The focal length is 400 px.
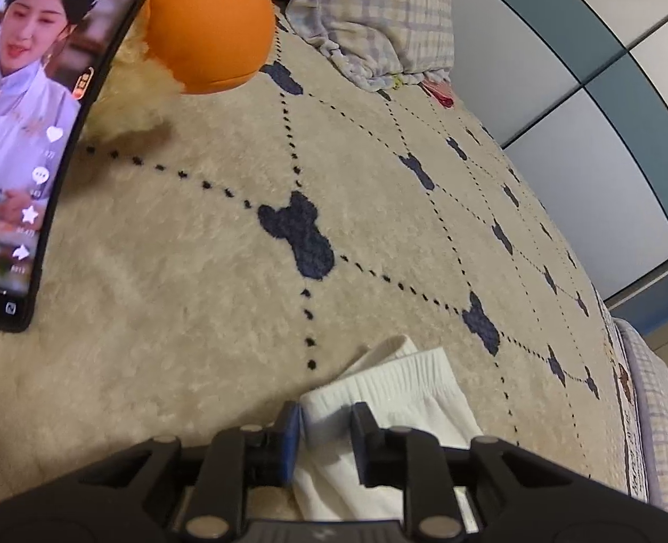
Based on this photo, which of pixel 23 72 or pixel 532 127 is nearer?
pixel 23 72

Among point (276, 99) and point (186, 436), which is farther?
point (276, 99)

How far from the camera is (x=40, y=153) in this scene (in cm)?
9.9

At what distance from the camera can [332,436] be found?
0.15 meters

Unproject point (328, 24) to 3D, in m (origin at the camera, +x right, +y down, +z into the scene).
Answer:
(-0.005, -0.393, 0.545)

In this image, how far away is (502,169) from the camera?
967mm

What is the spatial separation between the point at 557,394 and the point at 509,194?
0.53 meters

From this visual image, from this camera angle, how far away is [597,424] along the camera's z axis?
0.49 meters

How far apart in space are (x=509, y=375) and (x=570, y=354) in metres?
0.31

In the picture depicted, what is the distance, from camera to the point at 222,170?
9.07 inches

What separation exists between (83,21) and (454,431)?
24.2cm

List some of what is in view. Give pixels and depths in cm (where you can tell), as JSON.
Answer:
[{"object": "white garment", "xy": [381, 421]}, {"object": "cream blanket", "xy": [200, 272], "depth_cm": 17.9}]

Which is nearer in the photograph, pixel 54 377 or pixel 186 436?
pixel 54 377

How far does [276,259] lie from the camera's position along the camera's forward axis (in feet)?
0.72

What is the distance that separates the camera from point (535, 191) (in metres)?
1.58

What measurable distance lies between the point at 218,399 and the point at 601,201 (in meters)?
1.82

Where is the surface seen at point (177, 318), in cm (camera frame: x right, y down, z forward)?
(-6.6, 1.9, 15.8)

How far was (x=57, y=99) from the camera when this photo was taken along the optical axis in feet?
0.32
